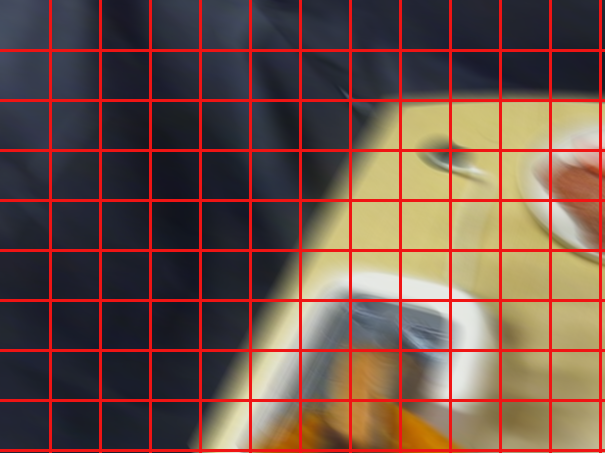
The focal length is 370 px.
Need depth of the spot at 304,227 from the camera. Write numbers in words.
ninety-six centimetres
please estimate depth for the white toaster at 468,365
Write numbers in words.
fifteen centimetres
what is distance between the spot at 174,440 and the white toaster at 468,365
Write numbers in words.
eighty-seven centimetres
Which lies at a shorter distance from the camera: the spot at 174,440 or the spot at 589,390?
the spot at 589,390
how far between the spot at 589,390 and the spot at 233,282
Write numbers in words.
seventy-seven centimetres
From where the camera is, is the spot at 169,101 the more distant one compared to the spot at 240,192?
no
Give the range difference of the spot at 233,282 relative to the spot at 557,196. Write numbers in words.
fifty-four centimetres
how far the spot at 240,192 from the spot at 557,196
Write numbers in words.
seventy centimetres
